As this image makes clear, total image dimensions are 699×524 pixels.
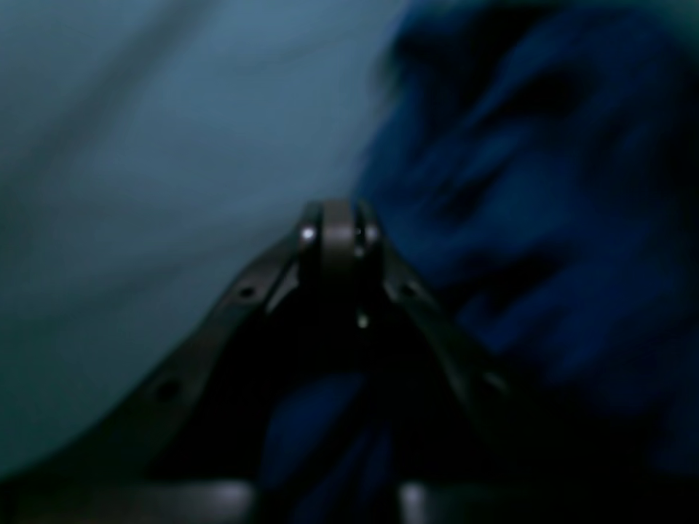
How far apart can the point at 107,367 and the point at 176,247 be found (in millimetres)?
73

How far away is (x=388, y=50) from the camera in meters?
0.265

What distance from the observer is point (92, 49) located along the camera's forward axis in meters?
0.269

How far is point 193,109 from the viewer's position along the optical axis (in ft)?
0.838

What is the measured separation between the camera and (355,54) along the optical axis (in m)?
0.268

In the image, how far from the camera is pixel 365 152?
0.796 feet

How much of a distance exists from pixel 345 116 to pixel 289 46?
0.071 metres

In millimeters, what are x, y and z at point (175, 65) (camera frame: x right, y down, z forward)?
(-119, -133, 266)

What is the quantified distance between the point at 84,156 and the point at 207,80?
0.302 feet

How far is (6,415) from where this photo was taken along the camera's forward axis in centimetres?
19.6

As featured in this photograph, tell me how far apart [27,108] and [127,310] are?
162 mm

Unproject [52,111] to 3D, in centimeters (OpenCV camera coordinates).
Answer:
(-19.5, -9.9, 25.3)

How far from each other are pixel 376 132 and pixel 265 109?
7.4 cm

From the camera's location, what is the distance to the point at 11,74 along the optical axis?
260 millimetres

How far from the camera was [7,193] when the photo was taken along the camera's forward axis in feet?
0.768

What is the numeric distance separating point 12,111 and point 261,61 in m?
0.167

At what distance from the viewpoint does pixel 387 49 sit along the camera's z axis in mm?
266

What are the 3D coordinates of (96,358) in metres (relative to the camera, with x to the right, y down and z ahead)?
(-0.134, 0.051, 0.204)
